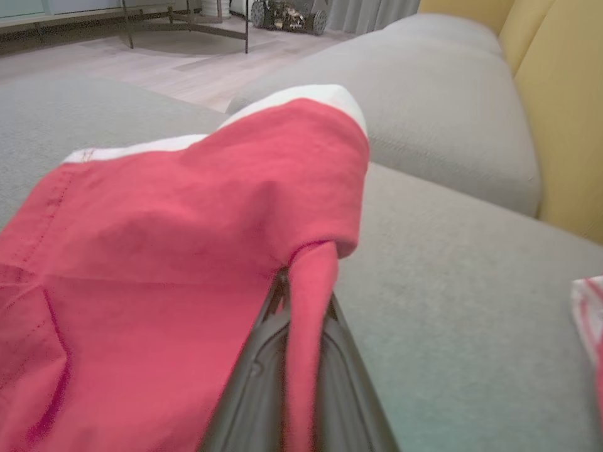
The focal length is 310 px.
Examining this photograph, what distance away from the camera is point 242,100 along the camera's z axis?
0.57 metres

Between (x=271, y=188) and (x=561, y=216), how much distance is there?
0.53 meters

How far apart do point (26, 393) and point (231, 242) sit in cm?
8.7

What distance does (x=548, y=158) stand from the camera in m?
0.54

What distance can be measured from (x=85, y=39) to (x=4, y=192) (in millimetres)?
2420

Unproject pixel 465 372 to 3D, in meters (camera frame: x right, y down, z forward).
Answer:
(0.084, 0.075, 0.152)

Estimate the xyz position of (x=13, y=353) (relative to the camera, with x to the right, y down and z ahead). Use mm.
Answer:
(-102, 45, 101)

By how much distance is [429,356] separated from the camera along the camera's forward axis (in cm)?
15.7

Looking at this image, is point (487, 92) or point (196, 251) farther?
point (487, 92)

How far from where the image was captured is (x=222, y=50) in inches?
84.33

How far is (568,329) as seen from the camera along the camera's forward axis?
183 millimetres

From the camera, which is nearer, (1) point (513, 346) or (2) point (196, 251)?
(2) point (196, 251)

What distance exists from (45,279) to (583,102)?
72.6 centimetres

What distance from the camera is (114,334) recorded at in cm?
10.5

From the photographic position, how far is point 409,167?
1.605ft

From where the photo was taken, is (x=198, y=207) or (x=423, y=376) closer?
(x=198, y=207)

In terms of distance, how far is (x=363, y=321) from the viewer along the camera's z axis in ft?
0.55

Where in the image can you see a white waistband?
(141, 149)
